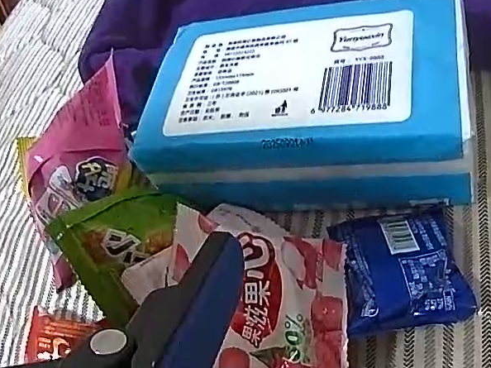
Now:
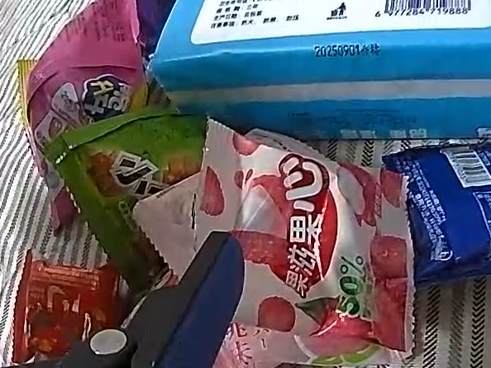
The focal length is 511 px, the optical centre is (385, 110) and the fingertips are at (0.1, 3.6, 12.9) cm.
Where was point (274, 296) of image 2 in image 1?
[232, 347]
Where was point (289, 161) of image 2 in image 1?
[243, 238]
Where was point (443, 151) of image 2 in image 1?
[379, 221]
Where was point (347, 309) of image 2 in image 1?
[291, 357]
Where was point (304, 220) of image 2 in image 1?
[256, 285]
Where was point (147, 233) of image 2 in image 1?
[134, 295]
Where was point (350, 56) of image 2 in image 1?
[291, 148]
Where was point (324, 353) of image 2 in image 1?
out of view
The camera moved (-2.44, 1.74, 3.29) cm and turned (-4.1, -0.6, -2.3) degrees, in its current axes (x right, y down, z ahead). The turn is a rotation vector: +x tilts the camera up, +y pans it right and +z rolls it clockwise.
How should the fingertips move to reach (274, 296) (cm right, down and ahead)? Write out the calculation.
Same point in image 1: (232, 347)
Lens distortion: too large to triangulate
Depth by eye: about 13.7 cm
Right of the camera: about -3.2 cm
Down from the camera: about 5.3 cm
From the fingertips = (right, down, depth) - fingertips = (-3.2, 5.3, 13.7) - (0.1, 3.6, 12.9) = (-3.3, 1.7, 0.8) cm
Would closing now pinch that exact spot? no
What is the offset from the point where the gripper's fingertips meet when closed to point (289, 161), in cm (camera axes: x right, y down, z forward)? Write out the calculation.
Same point in image 1: (243, 238)
Lens distortion: too large to triangulate
Depth by eye: about 15.4 cm
Right of the camera = (x - centre x) * depth / focal length = (289 - 385) * 15.4 / 511 = -2.9 cm
Down from the camera = (y - centre y) * depth / focal length = (161 - 110) * 15.4 / 511 = 1.5 cm
From the fingertips = (right, down, depth) - fingertips = (-2.9, 1.5, 15.4) - (0.1, 3.6, 12.9) = (-3.0, -2.1, 2.5) cm
Would closing now pinch that exact spot? no
